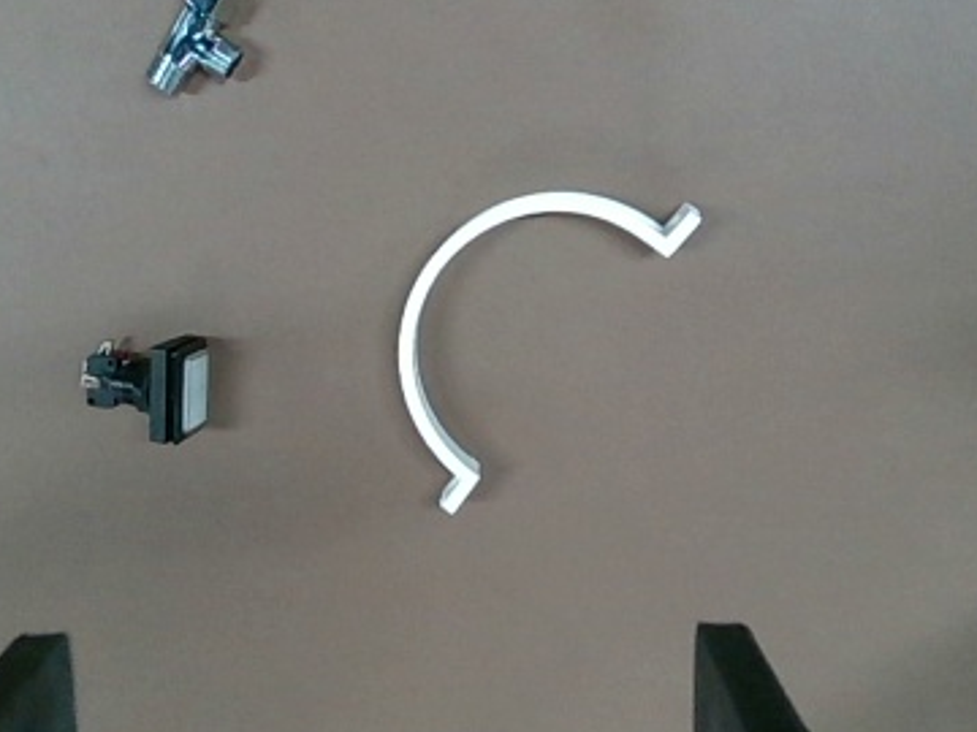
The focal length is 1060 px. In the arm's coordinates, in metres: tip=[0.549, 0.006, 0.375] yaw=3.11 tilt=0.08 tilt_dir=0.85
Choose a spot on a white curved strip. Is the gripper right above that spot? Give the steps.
White curved strip: at (655, 234)
Where the gripper would land: (476, 261)
Error right in the picture ≈ 0.089 m
Error up in the picture ≈ 0.016 m
Picture right, in the arm's axes = (cos(yaw), sin(yaw)) = (cos(3.11), sin(3.11)) = (-1.000, 0.032)
Picture up, in the arm's axes = (-sin(yaw), cos(yaw)) = (-0.032, -1.000)
Move = error right × picture right + error up × picture up = 0.089 × (-1.000, 0.032) + 0.016 × (-0.032, -1.000) = (-0.090, -0.013) m
New position = tip + move = (0.549, 0.006) + (-0.090, -0.013) = (0.459, -0.007) m
Length of the move = √((-0.090)² + (-0.013)²) = 0.091 m
Lined up (within 0.02 m)? 0.091 ≥ 0.02, so no
